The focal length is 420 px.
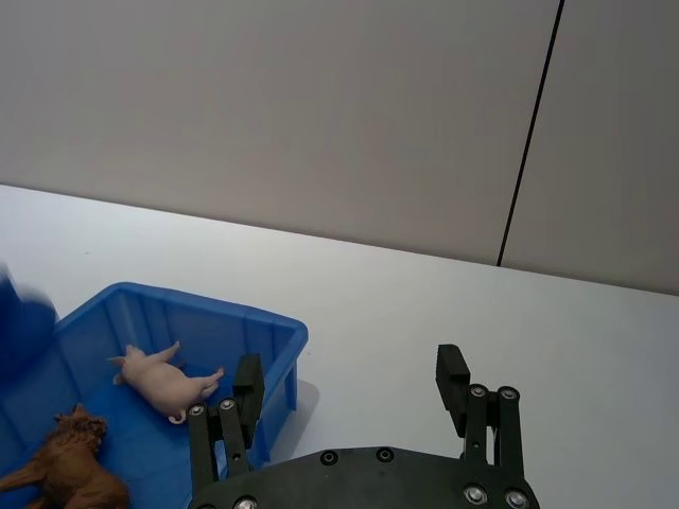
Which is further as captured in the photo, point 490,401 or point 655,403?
point 655,403

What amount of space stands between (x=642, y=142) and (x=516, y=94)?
0.132 metres

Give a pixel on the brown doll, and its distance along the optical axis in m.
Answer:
(69,466), 0.251 m

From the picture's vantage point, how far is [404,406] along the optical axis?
33.6 centimetres

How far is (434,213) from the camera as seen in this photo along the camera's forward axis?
516mm

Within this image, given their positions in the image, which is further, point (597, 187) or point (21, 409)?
point (597, 187)

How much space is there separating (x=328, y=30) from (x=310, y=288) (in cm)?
28.4

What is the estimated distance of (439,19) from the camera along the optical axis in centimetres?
41.5

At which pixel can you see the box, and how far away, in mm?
(212,306), 328 mm

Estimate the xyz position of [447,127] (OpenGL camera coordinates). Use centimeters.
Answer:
(12.1, 14.1, -46.3)

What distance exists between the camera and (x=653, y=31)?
0.368 m

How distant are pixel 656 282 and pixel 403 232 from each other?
0.968 feet

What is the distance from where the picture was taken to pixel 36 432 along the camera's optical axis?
0.289m

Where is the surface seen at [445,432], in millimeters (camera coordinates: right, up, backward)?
(81, -135, -315)

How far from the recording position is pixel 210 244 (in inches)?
21.61

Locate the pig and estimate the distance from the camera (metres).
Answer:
(159,373), 0.317 metres

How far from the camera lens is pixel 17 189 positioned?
686 mm

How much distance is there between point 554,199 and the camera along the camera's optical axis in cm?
46.4

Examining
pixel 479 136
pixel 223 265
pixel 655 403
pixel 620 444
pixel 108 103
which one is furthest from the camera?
pixel 108 103

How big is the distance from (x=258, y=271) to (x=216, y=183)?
6.66 inches
